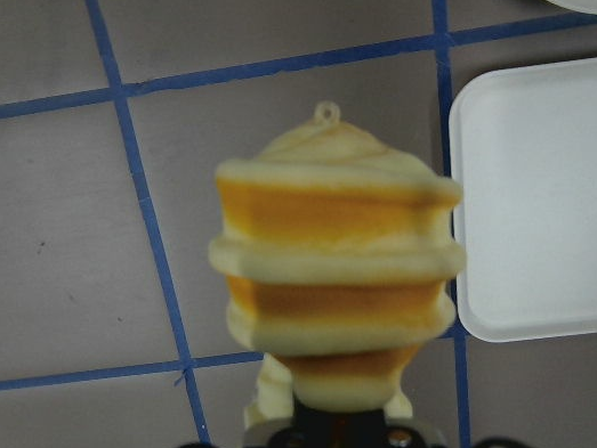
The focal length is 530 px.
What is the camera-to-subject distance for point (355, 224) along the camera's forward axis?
0.120m

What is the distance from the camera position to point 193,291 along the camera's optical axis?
0.447m

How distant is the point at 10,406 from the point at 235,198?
1.571ft

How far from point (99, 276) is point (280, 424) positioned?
1.169ft

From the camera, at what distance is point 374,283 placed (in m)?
0.122

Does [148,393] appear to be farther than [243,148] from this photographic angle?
Yes

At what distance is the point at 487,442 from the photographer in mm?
110

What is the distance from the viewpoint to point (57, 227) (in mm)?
427

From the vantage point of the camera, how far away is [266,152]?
0.131 meters

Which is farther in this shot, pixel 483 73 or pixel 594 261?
pixel 594 261

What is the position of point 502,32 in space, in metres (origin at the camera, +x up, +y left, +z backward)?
(0.135, -0.144, -0.372)

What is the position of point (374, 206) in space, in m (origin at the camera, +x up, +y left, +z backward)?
(0.004, -0.017, -0.119)

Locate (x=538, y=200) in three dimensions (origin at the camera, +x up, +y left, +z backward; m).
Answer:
(0.019, -0.186, -0.414)

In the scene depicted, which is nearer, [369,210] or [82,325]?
[369,210]

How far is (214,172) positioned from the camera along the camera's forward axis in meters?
0.410

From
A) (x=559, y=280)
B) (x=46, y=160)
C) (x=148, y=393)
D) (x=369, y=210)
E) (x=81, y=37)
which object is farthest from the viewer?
(x=148, y=393)

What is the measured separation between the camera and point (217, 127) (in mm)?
397

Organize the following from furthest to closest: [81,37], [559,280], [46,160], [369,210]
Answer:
[559,280]
[46,160]
[81,37]
[369,210]

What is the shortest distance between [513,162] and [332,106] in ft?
0.472

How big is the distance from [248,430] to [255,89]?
0.981 ft

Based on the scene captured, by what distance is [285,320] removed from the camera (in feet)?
0.409

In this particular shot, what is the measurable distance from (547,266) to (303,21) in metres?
0.274

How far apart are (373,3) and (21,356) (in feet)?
1.368
